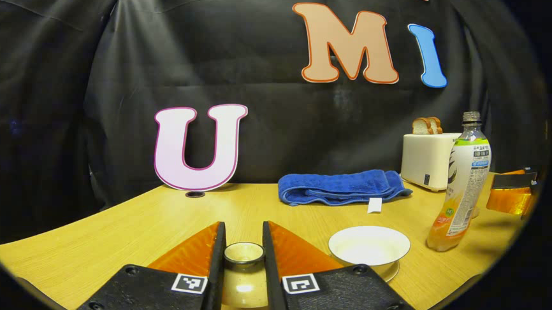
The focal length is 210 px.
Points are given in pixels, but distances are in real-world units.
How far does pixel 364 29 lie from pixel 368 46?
0.08m

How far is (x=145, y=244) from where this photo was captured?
0.813 feet

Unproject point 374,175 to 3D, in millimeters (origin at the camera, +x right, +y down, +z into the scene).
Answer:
(317, 81, 603)

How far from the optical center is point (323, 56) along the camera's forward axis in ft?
2.01

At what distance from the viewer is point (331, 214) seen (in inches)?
16.90

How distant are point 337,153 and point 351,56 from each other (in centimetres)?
40.4

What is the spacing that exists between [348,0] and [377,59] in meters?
0.32

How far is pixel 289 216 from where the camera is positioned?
1.401 ft

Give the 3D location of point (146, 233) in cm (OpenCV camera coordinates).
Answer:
(-21.9, 16.9, 28.4)

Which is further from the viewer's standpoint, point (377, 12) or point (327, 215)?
point (377, 12)

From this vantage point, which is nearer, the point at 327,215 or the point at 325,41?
the point at 327,215

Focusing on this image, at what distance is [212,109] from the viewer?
673 mm

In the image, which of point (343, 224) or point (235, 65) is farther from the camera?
point (235, 65)

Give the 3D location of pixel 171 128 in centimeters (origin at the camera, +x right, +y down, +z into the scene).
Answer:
(-36.6, -9.8, 64.2)

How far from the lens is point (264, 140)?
2.275 ft

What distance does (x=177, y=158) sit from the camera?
636 millimetres

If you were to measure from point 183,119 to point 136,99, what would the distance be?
0.22 metres

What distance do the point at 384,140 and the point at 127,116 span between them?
3.233 feet

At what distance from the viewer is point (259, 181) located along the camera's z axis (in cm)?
71.1

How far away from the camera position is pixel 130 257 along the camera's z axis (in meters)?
0.20

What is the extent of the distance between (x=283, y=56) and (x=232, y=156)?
0.43 meters
